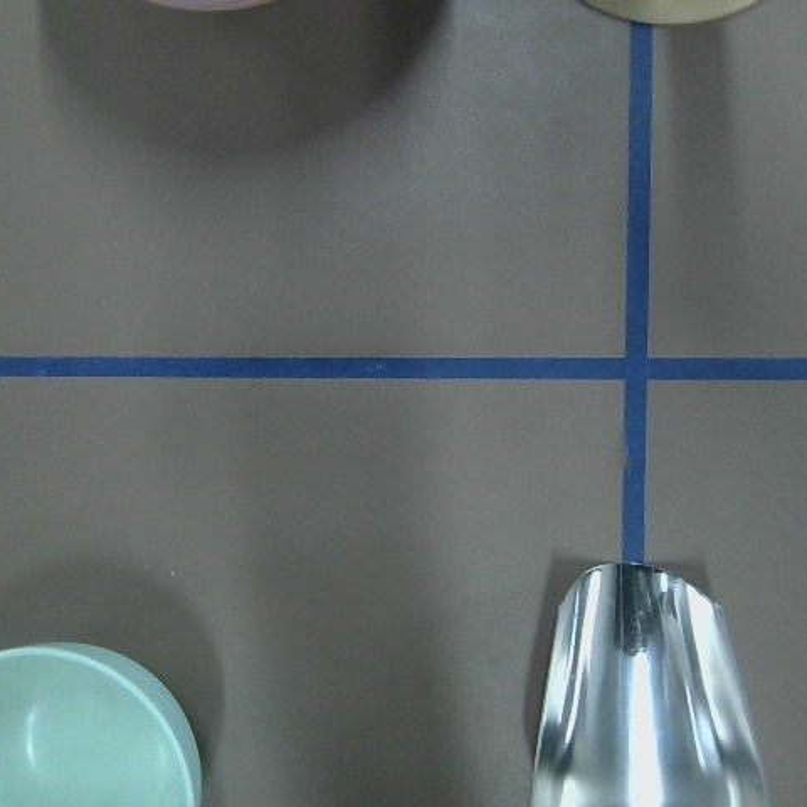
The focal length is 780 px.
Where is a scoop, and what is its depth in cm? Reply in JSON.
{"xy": [646, 727], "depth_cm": 33.5}
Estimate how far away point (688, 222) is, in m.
0.355
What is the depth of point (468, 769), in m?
0.368
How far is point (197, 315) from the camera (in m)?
0.381
